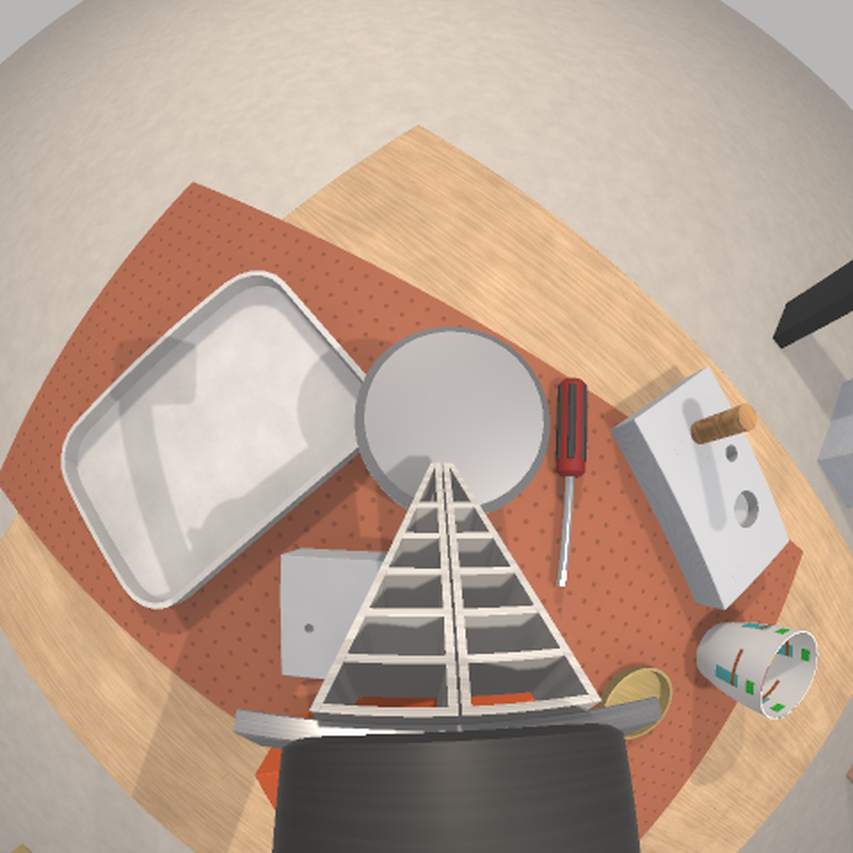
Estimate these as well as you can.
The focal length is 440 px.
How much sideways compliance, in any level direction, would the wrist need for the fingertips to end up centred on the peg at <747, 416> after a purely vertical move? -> 176 millimetres
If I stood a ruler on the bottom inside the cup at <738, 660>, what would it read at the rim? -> 71 millimetres
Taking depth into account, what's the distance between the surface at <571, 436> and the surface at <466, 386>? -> 119 millimetres
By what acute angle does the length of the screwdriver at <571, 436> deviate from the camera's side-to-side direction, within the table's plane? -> 85°
